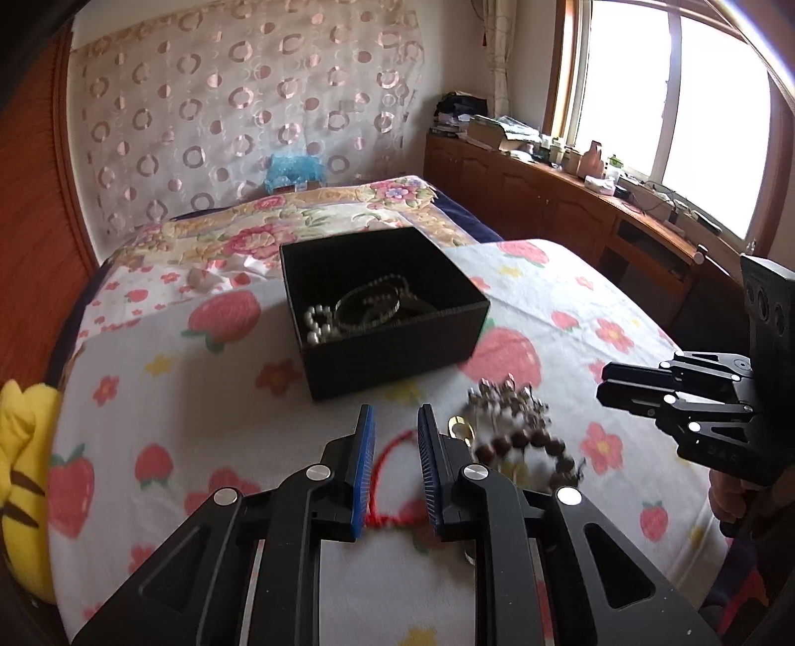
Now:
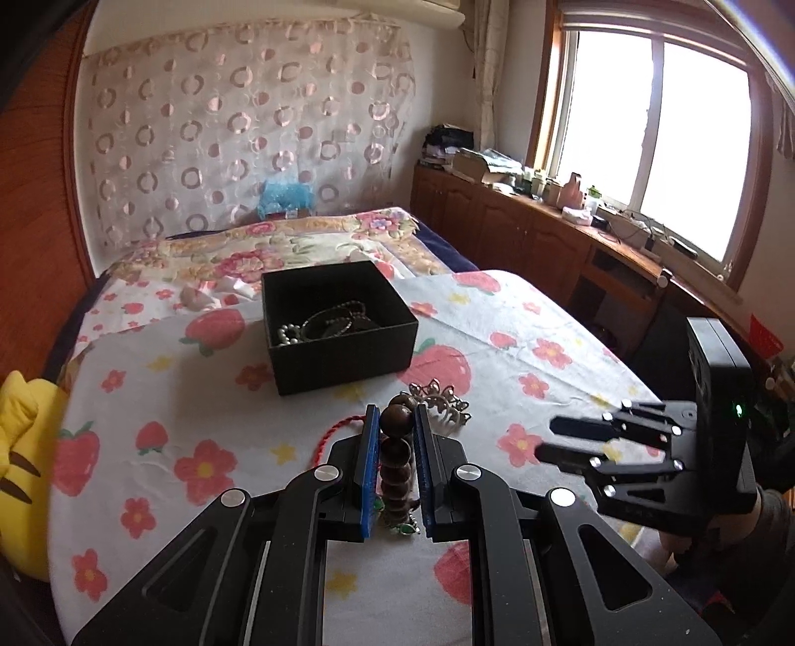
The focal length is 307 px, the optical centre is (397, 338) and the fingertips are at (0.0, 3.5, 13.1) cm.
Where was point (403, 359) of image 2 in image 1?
[468, 347]
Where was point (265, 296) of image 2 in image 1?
[285, 272]
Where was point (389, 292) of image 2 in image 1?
[442, 263]
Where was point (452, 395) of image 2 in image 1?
[529, 395]
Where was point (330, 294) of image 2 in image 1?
[361, 268]
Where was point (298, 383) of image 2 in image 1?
[337, 384]
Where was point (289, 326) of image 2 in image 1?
[318, 309]
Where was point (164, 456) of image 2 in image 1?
[171, 491]
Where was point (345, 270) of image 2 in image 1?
[379, 238]
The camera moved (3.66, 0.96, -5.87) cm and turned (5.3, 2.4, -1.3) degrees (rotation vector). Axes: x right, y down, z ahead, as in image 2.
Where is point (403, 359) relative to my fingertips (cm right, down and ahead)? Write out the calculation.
In image 1: (468, 347)
Lens distortion: small
Corrected for the turn = (468, 347) rotated by (-5.3, -2.4, 1.3) degrees = (454, 377)
Shift in x = 454 - 403 = 51 px
Pixels from centre = 454 - 397 = 57 px
Depth = (focal length * move right - pixels from centre * move ahead) / shift = (307 * 3.66 - 57 * (-5.87)) / 51 = (1123.62 - (-334.59)) / 51 = 1458.21 / 51 = 28.6 cm
Right of the camera = (x - centre x) * depth / focal length = (403 - 397) * 28.6 / 307 = 0.6 cm
Down from the camera = (y - centre y) * depth / focal length = (359 - 338) * 28.6 / 307 = 2.0 cm
From the fingertips = (right, down, depth) - fingertips = (0.6, 2.0, 28.6) - (0.0, 3.5, 13.1) = (0.6, -1.5, 15.5) cm
Is that point where the fingertips would close? no
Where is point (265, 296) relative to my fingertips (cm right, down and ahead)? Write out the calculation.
In image 1: (285, 272)
Lens distortion: small
Corrected for the turn = (285, 272) rotated by (-5.3, -2.4, 1.3) degrees = (273, 298)
Shift in x = 273 - 265 = 8 px, too small to triangulate
Depth by eye ~ 27.4 cm
Right of the camera ~ -12.7 cm
Down from the camera ~ -4.0 cm
From the fingertips = (right, down, depth) - fingertips = (-12.7, -4.0, 27.4) - (0.0, 3.5, 13.1) = (-12.7, -7.5, 14.3) cm
Is that point where the fingertips would close? no
